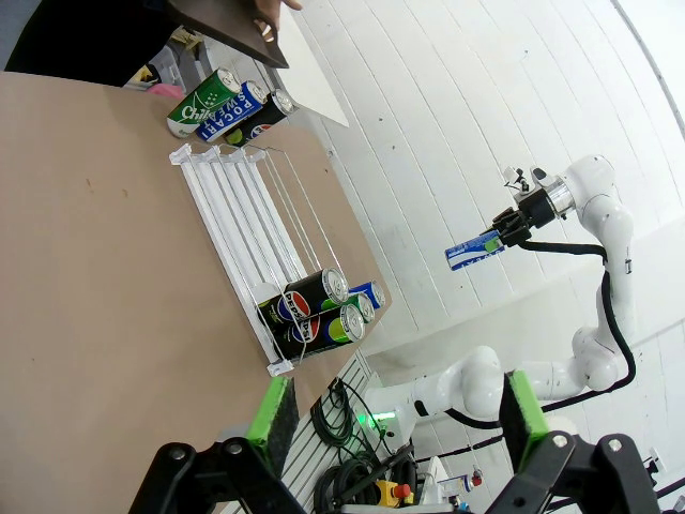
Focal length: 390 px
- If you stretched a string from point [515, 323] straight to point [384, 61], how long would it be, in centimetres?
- It's about 163.1 centimetres.
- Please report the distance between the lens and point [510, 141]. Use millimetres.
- That's 1837 millimetres.
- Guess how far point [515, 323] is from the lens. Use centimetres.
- 197.1 centimetres or so.
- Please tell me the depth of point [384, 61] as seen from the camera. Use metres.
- Depth: 1.984 metres.
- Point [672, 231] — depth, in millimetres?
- Point [672, 231] sits about 1568 millimetres away.
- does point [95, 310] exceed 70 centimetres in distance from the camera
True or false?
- false
